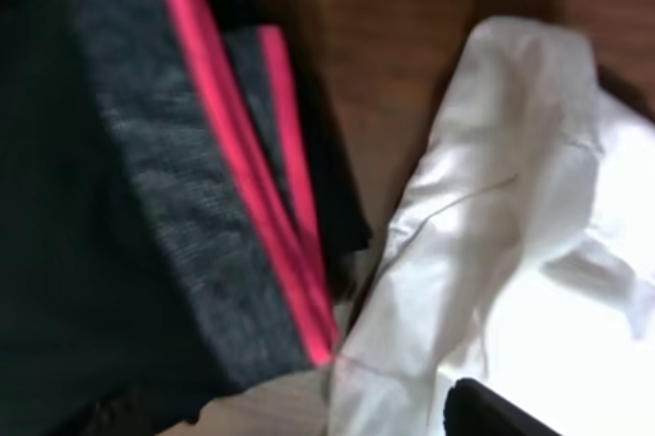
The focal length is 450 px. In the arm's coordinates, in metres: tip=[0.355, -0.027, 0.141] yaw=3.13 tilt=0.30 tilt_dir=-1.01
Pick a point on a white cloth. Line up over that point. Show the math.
White cloth: at (552, 293)
Going straight down, the gripper lands at: (339, 259)
Gap right in the image ≈ 0.086 m
Gap up in the image ≈ 0.000 m
Image right, in the arm's axes = (cos(yaw), sin(yaw)) = (cos(3.13), sin(3.13)) = (-1.000, 0.012)
Image up, in the arm's axes = (-sin(yaw), cos(yaw)) = (-0.012, -1.000)
Move = gap right × image right + gap up × image up = 0.086 × (-1.000, 0.012) + 0.000 × (-0.012, -1.000) = (-0.086, 0.001) m
Goal = tip + move = (0.355, -0.027) + (-0.086, 0.001) = (0.269, -0.026) m
Distance to move = √((-0.086)² + 0.001²) = 0.086 m
Lined up before the move (within 0.02 m)? 0.086 ≥ 0.02, so no
